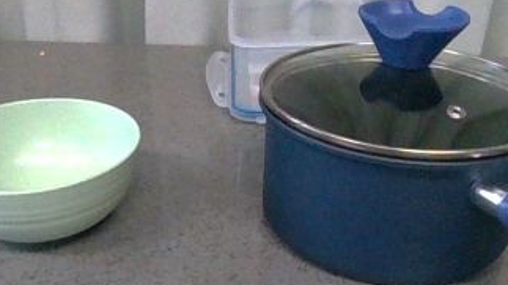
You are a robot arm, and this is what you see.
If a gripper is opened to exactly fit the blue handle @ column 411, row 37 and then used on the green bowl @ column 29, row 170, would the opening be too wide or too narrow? too narrow
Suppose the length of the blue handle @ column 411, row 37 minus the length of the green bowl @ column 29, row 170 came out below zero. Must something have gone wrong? no
